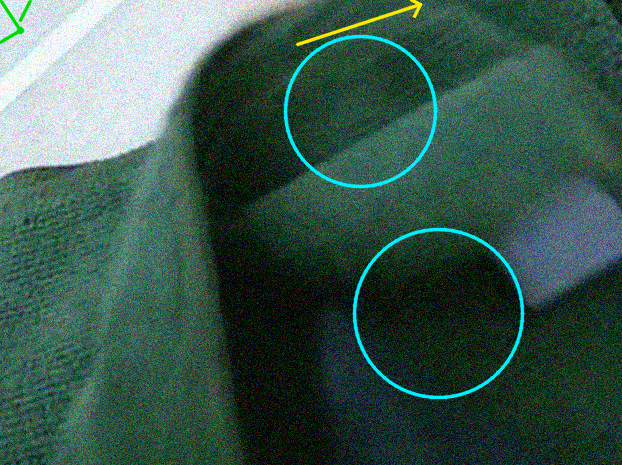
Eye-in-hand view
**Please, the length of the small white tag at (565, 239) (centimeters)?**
2.3 cm end to end.

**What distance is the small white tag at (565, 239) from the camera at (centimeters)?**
The camera is 13.1 cm from the small white tag at (565, 239).

